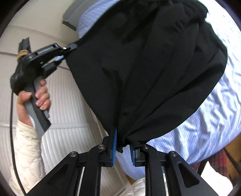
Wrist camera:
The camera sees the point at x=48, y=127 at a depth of 0.136 m.
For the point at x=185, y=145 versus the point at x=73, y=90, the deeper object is the point at x=73, y=90.
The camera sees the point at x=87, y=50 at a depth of 0.177 m.
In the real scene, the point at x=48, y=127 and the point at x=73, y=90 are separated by 1.149 m, point to point.
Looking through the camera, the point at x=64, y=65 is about 1.226 m away.
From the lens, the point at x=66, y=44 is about 1.466 m away.
